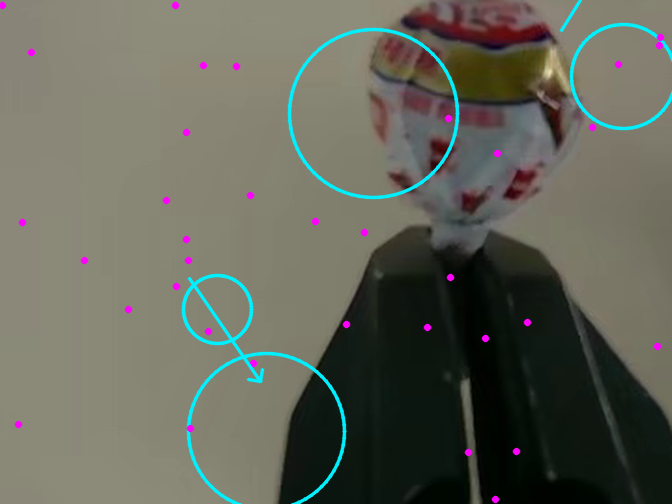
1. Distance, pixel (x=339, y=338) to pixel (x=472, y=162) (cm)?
2.5 cm
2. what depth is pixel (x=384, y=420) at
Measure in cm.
6.3 cm
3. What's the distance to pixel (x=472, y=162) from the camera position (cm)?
8.1 cm
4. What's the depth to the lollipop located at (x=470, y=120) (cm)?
8.1 cm
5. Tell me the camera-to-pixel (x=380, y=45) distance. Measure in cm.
9.1 cm
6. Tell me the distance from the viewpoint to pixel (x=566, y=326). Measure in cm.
7.2 cm
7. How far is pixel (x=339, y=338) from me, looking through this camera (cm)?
7.5 cm
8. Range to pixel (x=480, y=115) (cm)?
8.0 cm
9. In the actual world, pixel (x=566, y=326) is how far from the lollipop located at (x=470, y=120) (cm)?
2.5 cm
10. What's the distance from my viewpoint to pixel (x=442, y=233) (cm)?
8.8 cm
